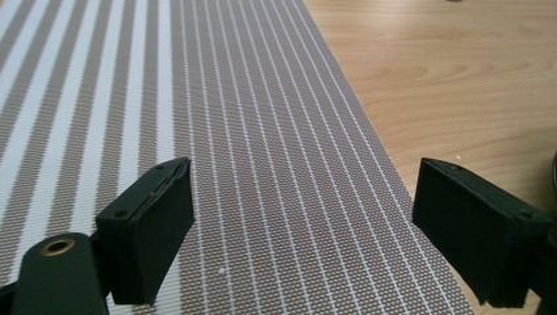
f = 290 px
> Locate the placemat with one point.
250,131
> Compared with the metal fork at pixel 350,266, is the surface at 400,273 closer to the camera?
No metal fork in this image
